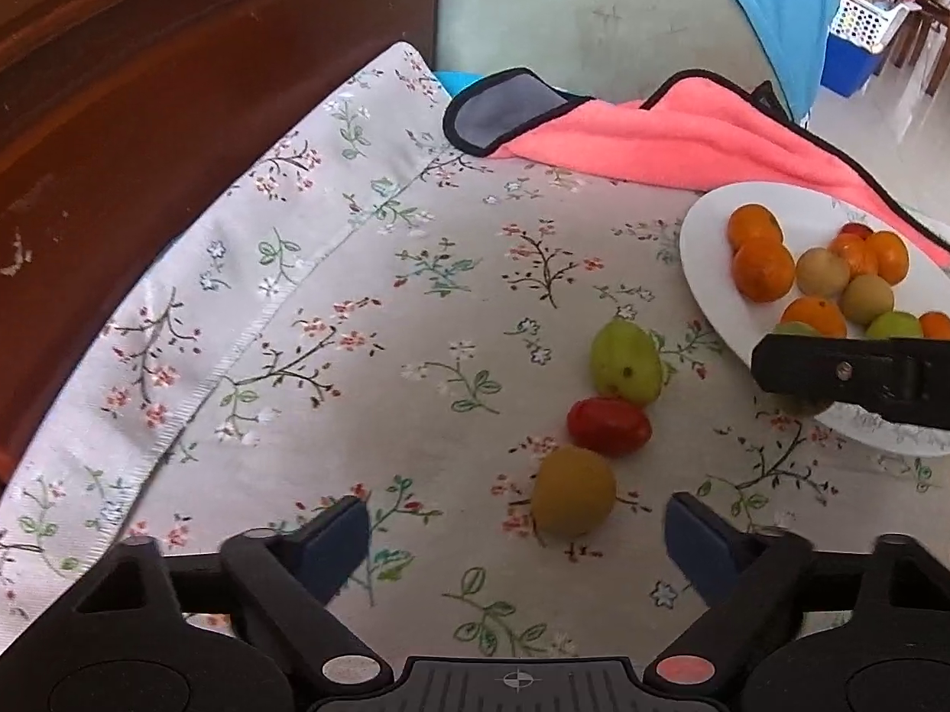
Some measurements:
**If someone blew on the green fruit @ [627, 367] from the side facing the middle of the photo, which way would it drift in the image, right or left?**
right

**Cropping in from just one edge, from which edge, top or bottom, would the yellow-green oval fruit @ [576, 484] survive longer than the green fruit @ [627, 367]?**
top

